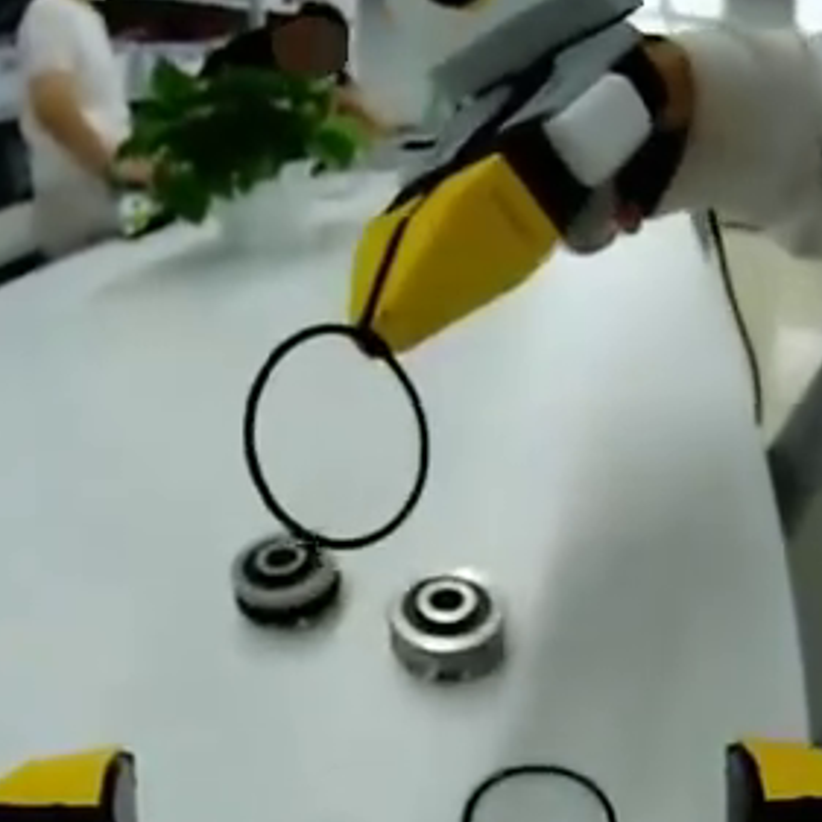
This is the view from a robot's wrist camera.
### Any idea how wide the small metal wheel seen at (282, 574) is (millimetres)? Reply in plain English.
My estimate is 42 mm.

